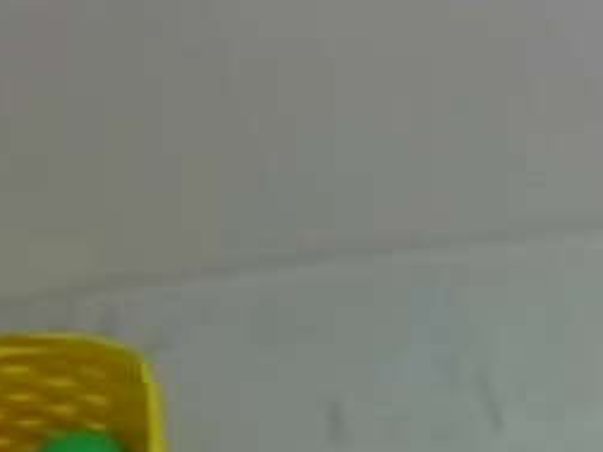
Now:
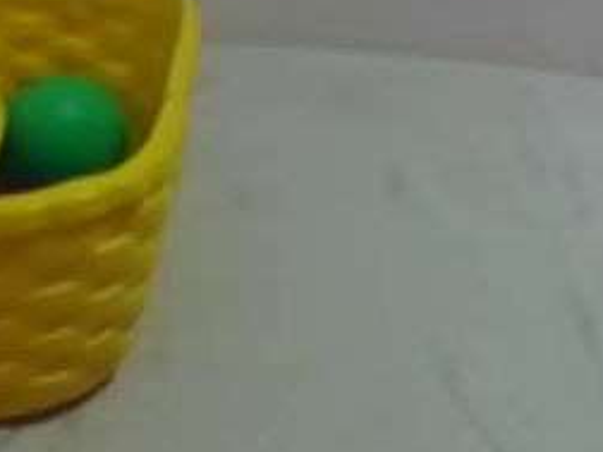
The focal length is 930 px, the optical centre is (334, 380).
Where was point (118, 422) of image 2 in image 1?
out of view
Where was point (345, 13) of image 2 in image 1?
[266, 227]
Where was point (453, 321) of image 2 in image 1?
out of view
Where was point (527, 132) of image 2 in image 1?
[440, 328]
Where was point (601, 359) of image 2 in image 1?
out of view
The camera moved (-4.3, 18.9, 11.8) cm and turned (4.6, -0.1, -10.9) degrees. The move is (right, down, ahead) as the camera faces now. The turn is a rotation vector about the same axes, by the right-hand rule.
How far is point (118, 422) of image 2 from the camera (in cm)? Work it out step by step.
Match in image 1: out of view, so can't triangulate
Depth ≈ 37.2 cm
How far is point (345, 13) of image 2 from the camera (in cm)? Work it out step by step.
Match in image 1: (266, 227)
Lens distortion: too large to triangulate
Depth ≈ 62.0 cm
